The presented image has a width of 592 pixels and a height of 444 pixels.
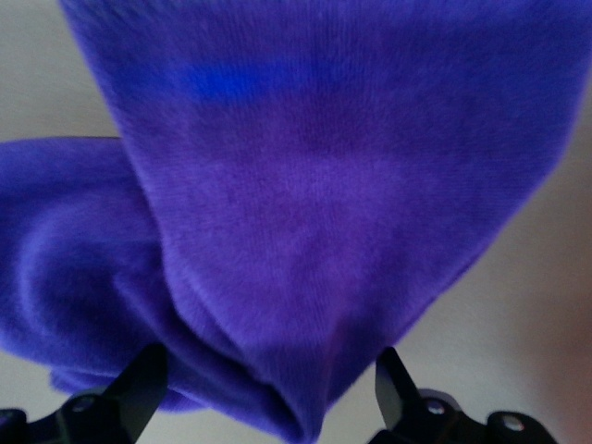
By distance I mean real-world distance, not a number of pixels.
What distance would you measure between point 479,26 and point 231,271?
10.0cm

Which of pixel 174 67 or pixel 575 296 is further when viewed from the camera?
pixel 575 296

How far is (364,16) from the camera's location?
3.63 inches

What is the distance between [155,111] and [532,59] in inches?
4.19

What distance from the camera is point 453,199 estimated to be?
0.117m

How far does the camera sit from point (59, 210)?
0.117 m

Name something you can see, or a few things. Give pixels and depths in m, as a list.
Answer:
- cloth [305,203]: 0.113 m

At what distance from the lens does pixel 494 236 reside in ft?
0.421

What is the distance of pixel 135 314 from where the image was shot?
13.2 centimetres

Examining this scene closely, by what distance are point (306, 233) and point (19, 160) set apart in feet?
0.302

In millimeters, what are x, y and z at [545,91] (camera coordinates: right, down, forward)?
(72, -39, 104)

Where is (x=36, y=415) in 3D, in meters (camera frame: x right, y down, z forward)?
(-0.146, 0.107, 0.198)

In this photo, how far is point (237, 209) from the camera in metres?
0.110

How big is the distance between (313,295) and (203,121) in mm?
65

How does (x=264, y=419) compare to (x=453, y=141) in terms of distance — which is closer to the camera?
(x=453, y=141)

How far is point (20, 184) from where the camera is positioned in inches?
4.44

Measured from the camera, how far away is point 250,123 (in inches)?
3.99
